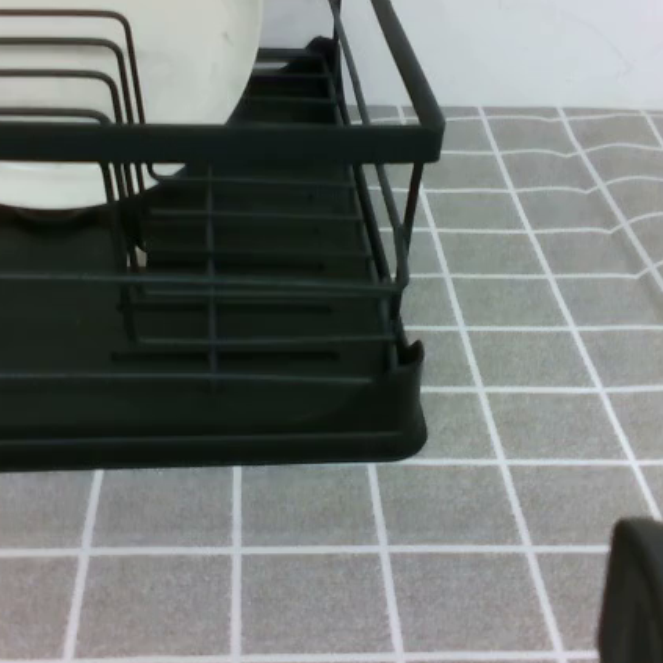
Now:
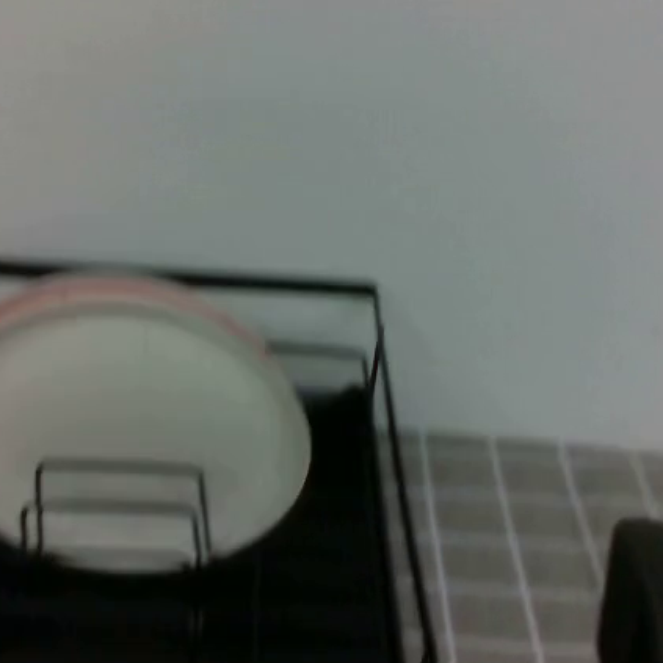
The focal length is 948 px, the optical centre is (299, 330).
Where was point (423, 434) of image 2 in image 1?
[401, 107]
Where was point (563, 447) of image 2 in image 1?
[561, 109]
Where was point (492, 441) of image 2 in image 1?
[481, 108]
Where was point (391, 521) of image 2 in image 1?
hidden
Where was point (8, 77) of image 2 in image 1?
out of view
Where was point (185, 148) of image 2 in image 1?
out of view
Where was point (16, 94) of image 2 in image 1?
out of view
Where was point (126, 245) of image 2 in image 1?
out of view
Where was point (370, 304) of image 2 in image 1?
out of view
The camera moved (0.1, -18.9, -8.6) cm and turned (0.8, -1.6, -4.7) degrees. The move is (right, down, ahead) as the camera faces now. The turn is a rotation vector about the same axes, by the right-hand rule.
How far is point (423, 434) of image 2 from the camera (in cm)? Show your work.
In image 1: (401, 107)
Lens distortion: small
With the camera's turn undone = (401, 107) rotated by (-0.8, 1.6, 4.7) degrees = (445, 130)
Parallax in y = 130 - 434 = -304 px
Pixels from centre = 130 - 330 = -200 px
Depth = (focal length × move down - pixels from centre × move ahead) / parallax = (948 × (-18.9) - (-200) × (-8.6)) / (-304) = (-17917.2 - 1720) / (-304) = -19637.2 / (-304) = 64.6 cm
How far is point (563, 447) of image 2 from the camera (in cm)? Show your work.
In image 1: (561, 109)
Lens distortion: small
With the camera's turn undone = (561, 109) rotated by (-0.8, 1.6, 4.7) degrees = (606, 144)
Parallax in y = 144 - 447 = -303 px
Pixels from centre = 144 - 330 = -186 px
Depth = (focal length × move down - pixels from centre × move ahead) / parallax = (948 × (-18.9) - (-186) × (-8.6)) / (-303) = (-17917.2 - 1599.6) / (-303) = -19516.8 / (-303) = 64.4 cm
